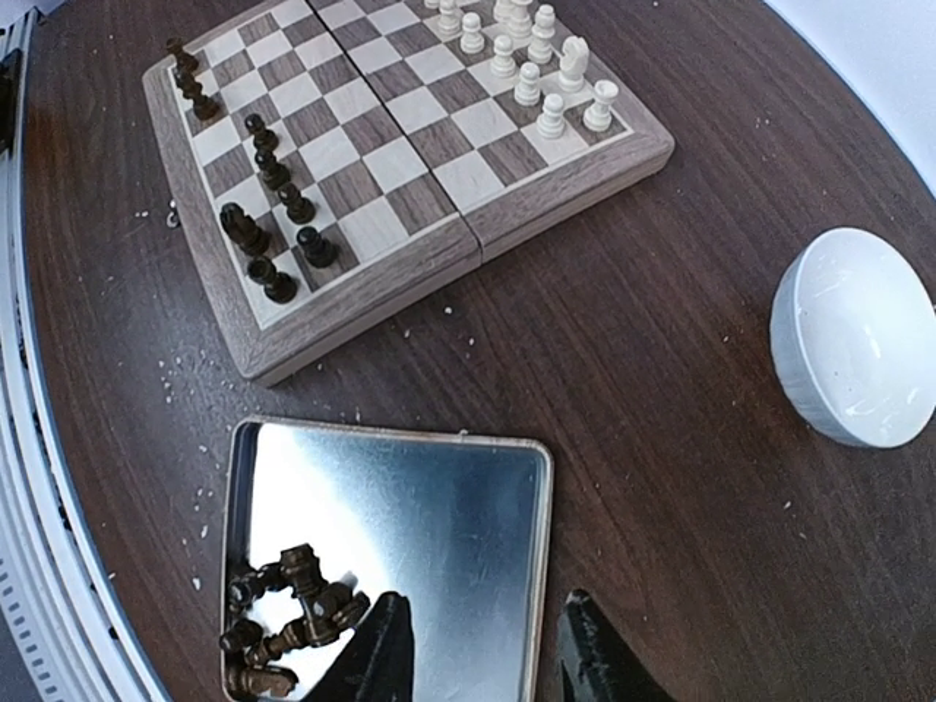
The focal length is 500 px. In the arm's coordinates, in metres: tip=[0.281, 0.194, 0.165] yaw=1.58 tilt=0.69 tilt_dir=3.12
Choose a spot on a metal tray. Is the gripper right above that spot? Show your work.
Metal tray: at (436, 518)
Spot straight below the gripper: (476, 538)
Error right in the image ≈ -0.020 m
Error up in the image ≈ 0.010 m
Image right, in the arm's axes = (cos(yaw), sin(yaw)) = (cos(1.58), sin(1.58)) = (-0.009, 1.000)
Image up, in the arm's axes = (-sin(yaw), cos(yaw)) = (-1.000, -0.009)
Move = error right × image right + error up × image up = -0.020 × (-0.009, 1.000) + 0.010 × (-1.000, -0.009) = (-0.010, -0.020) m
New position = tip + move = (0.281, 0.194) + (-0.010, -0.020) = (0.271, 0.174) m
Length of the move = √((-0.010)² + (-0.020)²) = 0.022 m
Lined up (within 0.02 m)? 0.022 ≥ 0.02, so no
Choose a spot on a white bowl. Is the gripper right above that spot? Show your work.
White bowl: at (853, 321)
Spot straight below the gripper: (476, 538)
Error right in the image ≈ 0.233 m
Error up in the image ≈ 0.106 m
Image right, in the arm's axes = (cos(yaw), sin(yaw)) = (cos(1.58), sin(1.58)) = (-0.009, 1.000)
Image up, in the arm's axes = (-sin(yaw), cos(yaw)) = (-1.000, -0.009)
Move = error right × image right + error up × image up = 0.233 × (-0.009, 1.000) + 0.106 × (-1.000, -0.009) = (-0.108, 0.232) m
New position = tip + move = (0.281, 0.194) + (-0.108, 0.232) = (0.173, 0.426) m
Length of the move = √((-0.108)² + 0.232²) = 0.256 m
Lined up (within 0.02 m)? 0.256 ≥ 0.02, so no
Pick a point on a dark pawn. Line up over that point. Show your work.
Dark pawn: at (281, 288)
Spot straight below the gripper: (476, 538)
Error right in the image ≈ -0.098 m
Error up in the image ≈ 0.123 m
Image right, in the arm's axes = (cos(yaw), sin(yaw)) = (cos(1.58), sin(1.58)) = (-0.009, 1.000)
Image up, in the arm's axes = (-sin(yaw), cos(yaw)) = (-1.000, -0.009)
Move = error right × image right + error up × image up = -0.098 × (-0.009, 1.000) + 0.123 × (-1.000, -0.009) = (-0.122, -0.099) m
New position = tip + move = (0.281, 0.194) + (-0.122, -0.099) = (0.159, 0.095) m
Length of the move = √((-0.122)² + (-0.099)²) = 0.157 m
Lined up before the move (within 0.02 m)? 0.157 ≥ 0.02, so no
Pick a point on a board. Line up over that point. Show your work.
Board: at (427, 171)
Spot straight below the gripper: (476, 538)
Error right in the image ≈ -0.024 m
Error up in the image ≈ 0.193 m
Image right, in the arm's axes = (cos(yaw), sin(yaw)) = (cos(1.58), sin(1.58)) = (-0.009, 1.000)
Image up, in the arm's axes = (-sin(yaw), cos(yaw)) = (-1.000, -0.009)
Move = error right × image right + error up × image up = -0.024 × (-0.009, 1.000) + 0.193 × (-1.000, -0.009) = (-0.193, -0.026) m
New position = tip + move = (0.281, 0.194) + (-0.193, -0.026) = (0.088, 0.168) m
Length of the move = √((-0.193)² + (-0.026)²) = 0.195 m
Lined up before the move (within 0.02 m)? 0.195 ≥ 0.02, so no
